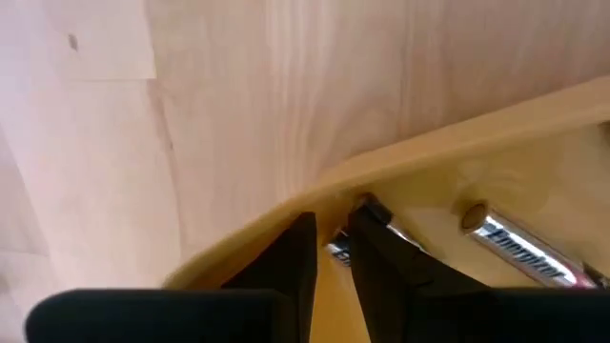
Prompt: Do I correct left or right to get aligned with the silvery battery seen at column 559, row 272?
(a) left (b) right
Response: b

Prompt: Give the vertical distance between the gripper's pointing direction and the silvery battery seen at column 559, row 272 in the hand-mounted camera view.
Response: 0.4 inches down

Prompt: the depth at the silvery battery seen at column 559, row 272?
(a) 4.0 inches (b) 1.4 inches (c) 2.4 inches (d) 0.8 inches
Response: a

